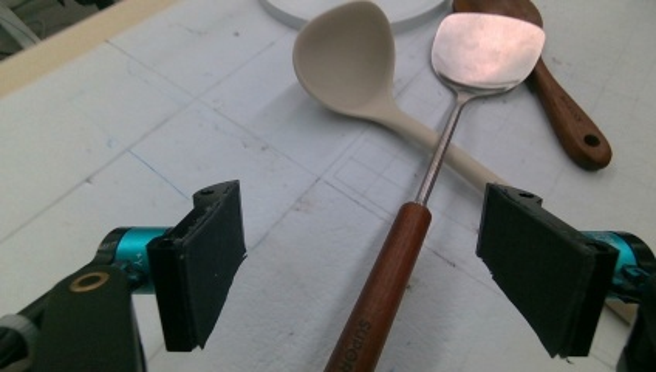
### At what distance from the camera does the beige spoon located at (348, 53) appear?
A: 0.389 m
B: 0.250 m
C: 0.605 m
B

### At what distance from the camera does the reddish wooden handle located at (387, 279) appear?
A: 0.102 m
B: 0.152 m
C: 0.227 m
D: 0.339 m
B

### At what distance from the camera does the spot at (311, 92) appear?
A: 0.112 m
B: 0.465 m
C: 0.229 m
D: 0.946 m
C

